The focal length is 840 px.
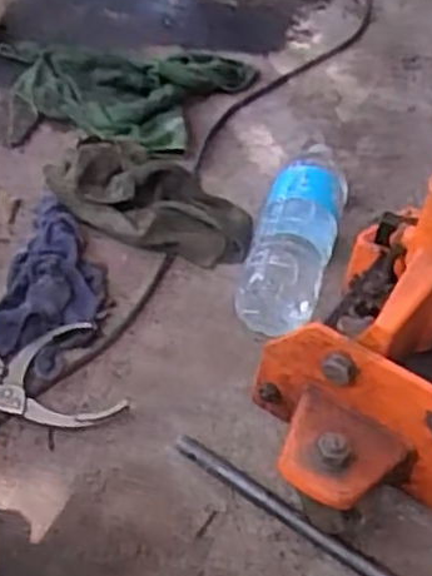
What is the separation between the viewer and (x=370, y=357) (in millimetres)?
649

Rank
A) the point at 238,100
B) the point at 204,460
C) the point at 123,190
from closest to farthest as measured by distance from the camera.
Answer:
the point at 204,460 < the point at 123,190 < the point at 238,100

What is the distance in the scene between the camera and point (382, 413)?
2.206ft

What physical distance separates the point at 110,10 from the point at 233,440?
69.6 cm

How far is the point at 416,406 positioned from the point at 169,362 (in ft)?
0.88

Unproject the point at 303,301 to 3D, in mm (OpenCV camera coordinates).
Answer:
(84, 14, 828)

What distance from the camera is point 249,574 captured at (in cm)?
68.1

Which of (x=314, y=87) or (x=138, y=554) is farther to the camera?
(x=314, y=87)

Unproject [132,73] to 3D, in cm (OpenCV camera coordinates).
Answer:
(-10.4, -26.1, 106.6)

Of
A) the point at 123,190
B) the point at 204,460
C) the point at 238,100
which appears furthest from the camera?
the point at 238,100

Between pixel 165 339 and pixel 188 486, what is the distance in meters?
0.17

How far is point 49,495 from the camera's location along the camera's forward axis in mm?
713

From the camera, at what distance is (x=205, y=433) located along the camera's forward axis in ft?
2.52

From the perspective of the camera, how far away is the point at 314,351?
680 mm

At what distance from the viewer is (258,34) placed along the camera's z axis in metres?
1.21

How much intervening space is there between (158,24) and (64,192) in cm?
39.4

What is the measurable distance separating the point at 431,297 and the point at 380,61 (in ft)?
2.00

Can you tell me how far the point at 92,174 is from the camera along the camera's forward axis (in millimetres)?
922

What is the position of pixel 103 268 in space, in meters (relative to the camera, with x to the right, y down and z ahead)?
(-0.117, -0.019, 0.877)

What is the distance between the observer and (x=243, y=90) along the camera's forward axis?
110.5 centimetres

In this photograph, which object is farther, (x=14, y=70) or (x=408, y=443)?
(x=14, y=70)

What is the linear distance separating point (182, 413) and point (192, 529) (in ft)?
0.38

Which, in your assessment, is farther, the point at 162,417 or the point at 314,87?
the point at 314,87
